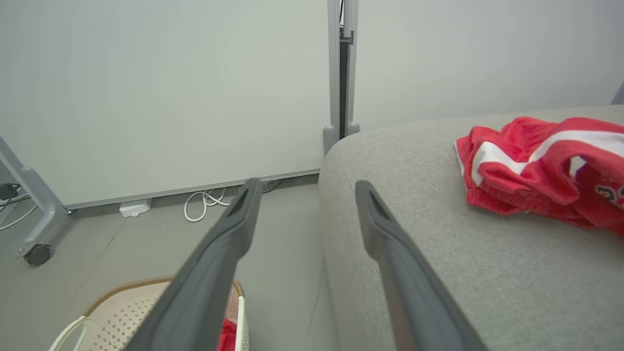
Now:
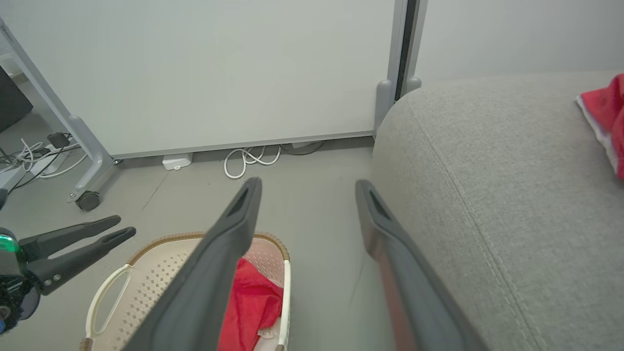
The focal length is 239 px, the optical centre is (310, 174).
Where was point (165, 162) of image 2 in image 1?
[122, 209]
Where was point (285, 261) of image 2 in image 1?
[240, 297]
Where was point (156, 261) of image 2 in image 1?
[113, 310]
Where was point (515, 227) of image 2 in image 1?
hidden
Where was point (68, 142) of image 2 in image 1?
[16, 193]
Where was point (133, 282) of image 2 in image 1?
[89, 334]
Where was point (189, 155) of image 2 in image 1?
[148, 201]
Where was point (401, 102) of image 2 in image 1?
[333, 148]
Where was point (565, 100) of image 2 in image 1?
[447, 144]
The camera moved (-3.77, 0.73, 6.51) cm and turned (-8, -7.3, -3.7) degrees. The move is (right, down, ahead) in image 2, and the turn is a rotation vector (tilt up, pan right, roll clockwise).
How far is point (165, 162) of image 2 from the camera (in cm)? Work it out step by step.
Same point in image 1: (122, 209)
Lens distortion: small
Corrected for the turn = (122, 209) rotated by (8, 7.3, 3.7) degrees = (167, 164)
Shift in x = 167 - 165 = 2 px, too small to triangulate
Depth by eye ≈ 82.5 cm
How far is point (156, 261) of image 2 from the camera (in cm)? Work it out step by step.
Same point in image 1: (113, 310)
Lens distortion: too large to triangulate
Depth by eye ≈ 43.6 cm
